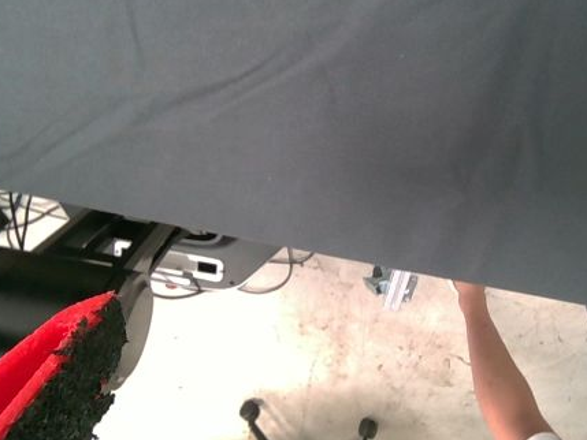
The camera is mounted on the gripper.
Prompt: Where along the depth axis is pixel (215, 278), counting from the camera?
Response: around 1104 mm

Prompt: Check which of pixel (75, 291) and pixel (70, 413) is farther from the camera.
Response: pixel (75, 291)

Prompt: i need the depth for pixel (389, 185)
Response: around 232 mm

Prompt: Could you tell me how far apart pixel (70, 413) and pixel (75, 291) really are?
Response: around 496 mm

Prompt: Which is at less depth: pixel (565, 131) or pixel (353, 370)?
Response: pixel (565, 131)

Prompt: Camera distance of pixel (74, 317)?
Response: around 89 mm

